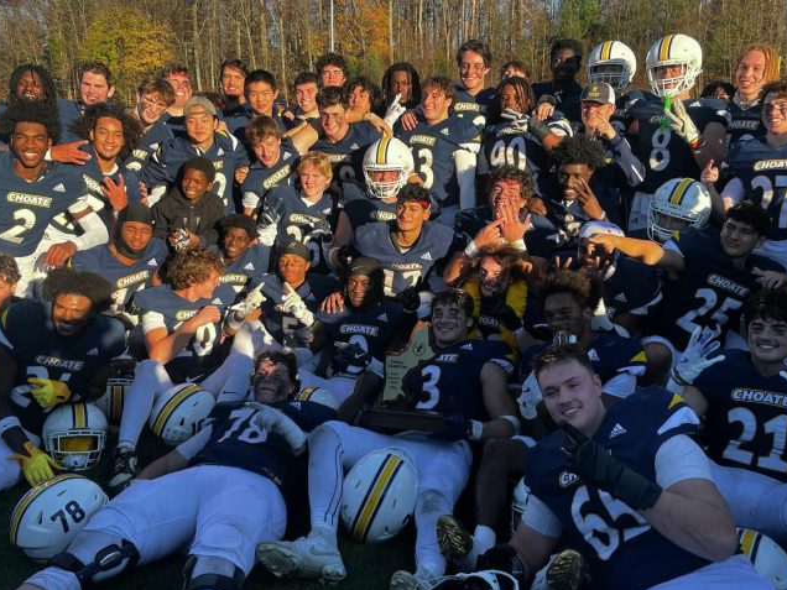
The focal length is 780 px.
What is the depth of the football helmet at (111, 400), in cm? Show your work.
Endpoints: (125, 377), (109, 424)
Actual size: about 35.3 cm
Size in pixels = sqrt((125 - 109)^2 + (424 - 377)^2) = 50 px
Depth = focal length * actual size / size in pixels = 780 * 35.3 / 50 = 550.7 cm
